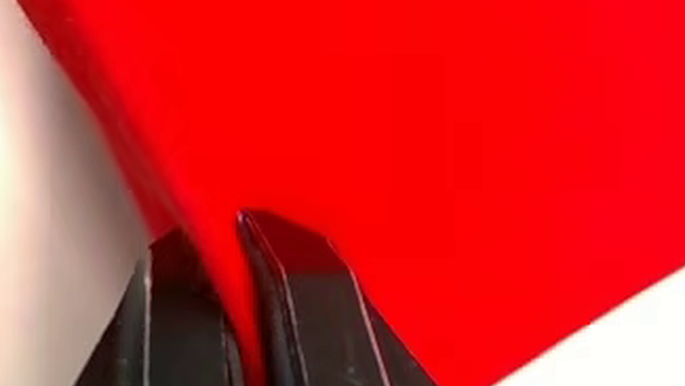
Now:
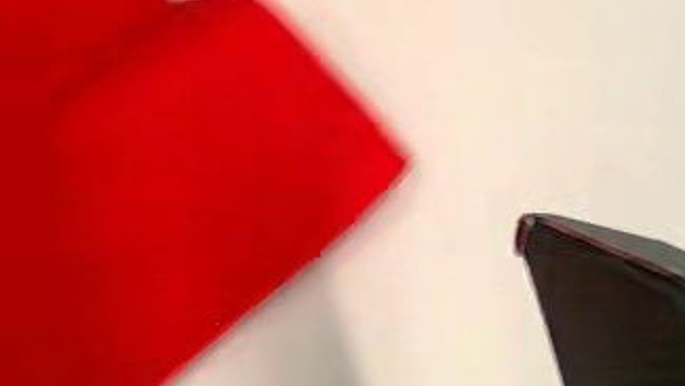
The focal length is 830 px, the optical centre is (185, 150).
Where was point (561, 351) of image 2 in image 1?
on the gripper
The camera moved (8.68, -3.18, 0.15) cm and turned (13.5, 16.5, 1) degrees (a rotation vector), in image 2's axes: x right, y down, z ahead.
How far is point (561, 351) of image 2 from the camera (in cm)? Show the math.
Match in image 1: it moves with the camera, so can't triangulate
Estimated depth ≈ 9.4 cm
